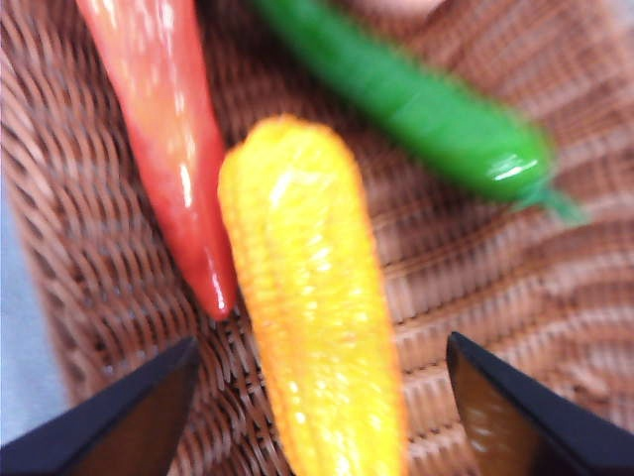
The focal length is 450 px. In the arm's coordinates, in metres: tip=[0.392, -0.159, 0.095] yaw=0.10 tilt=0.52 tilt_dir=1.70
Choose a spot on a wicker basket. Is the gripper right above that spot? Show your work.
Wicker basket: at (475, 297)
Going straight down, the gripper lands at: (328, 343)
Offset right in the image ~ 0.060 m
Offset up in the image ~ 0.015 m
Image right, in the arm's axes = (cos(yaw), sin(yaw)) = (cos(0.10), sin(0.10)) = (0.995, 0.100)
Image up, in the arm's axes = (-sin(yaw), cos(yaw)) = (-0.100, 0.995)
Move = offset right * image right + offset up * image up = 0.060 * (0.995, 0.100) + 0.015 * (-0.100, 0.995) = (0.058, 0.021) m
Goal = tip + move = (0.392, -0.159) + (0.058, 0.021) = (0.450, -0.138) m
Distance to move = sqrt(0.058**2 + 0.021**2) = 0.062 m
Lined up (within 0.02 m)? 0.062 >= 0.02, so no
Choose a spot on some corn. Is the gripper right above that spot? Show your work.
Corn: at (312, 307)
Going straight down, the gripper lands at: (328, 343)
Offset right in the image ~ -0.005 m
Offset up in the image ~ 0.011 m
Image right, in the arm's axes = (cos(yaw), sin(yaw)) = (cos(0.10), sin(0.10)) = (0.995, 0.100)
Image up, in the arm's axes = (-sin(yaw), cos(yaw)) = (-0.100, 0.995)
Move = offset right * image right + offset up * image up = -0.005 * (0.995, 0.100) + 0.011 * (-0.100, 0.995) = (-0.006, 0.010) m
Goal = tip + move = (0.392, -0.159) + (-0.006, 0.010) = (0.386, -0.149) m
Distance to move = sqrt((-0.006)**2 + 0.010**2) = 0.012 m
Lined up (within 0.02 m)? 0.012 < 0.02, so yes
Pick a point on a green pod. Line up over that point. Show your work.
Green pod: at (427, 109)
Going straight down, the gripper lands at: (328, 343)
Offset right in the image ~ 0.036 m
Offset up in the image ~ 0.083 m
Image right, in the arm's axes = (cos(yaw), sin(yaw)) = (cos(0.10), sin(0.10)) = (0.995, 0.100)
Image up, in the arm's axes = (-sin(yaw), cos(yaw)) = (-0.100, 0.995)
Move = offset right * image right + offset up * image up = 0.036 * (0.995, 0.100) + 0.083 * (-0.100, 0.995) = (0.028, 0.086) m
Goal = tip + move = (0.392, -0.159) + (0.028, 0.086) = (0.420, -0.073) m
Distance to move = sqrt(0.028**2 + 0.086**2) = 0.090 m
Lined up to begin with (within 0.02 m)? 0.090 >= 0.02, so no
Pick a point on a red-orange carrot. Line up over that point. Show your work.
Red-orange carrot: at (167, 129)
Going straight down, the gripper lands at: (328, 343)
Offset right in the image ~ -0.056 m
Offset up in the image ~ 0.073 m
Image right, in the arm's axes = (cos(yaw), sin(yaw)) = (cos(0.10), sin(0.10)) = (0.995, 0.100)
Image up, in the arm's axes = (-sin(yaw), cos(yaw)) = (-0.100, 0.995)
Move = offset right * image right + offset up * image up = -0.056 * (0.995, 0.100) + 0.073 * (-0.100, 0.995) = (-0.063, 0.067) m
Goal = tip + move = (0.392, -0.159) + (-0.063, 0.067) = (0.329, -0.092) m
Distance to move = sqrt((-0.063)**2 + 0.067**2) = 0.092 m
Lined up to begin with (within 0.02 m)? 0.092 >= 0.02, so no
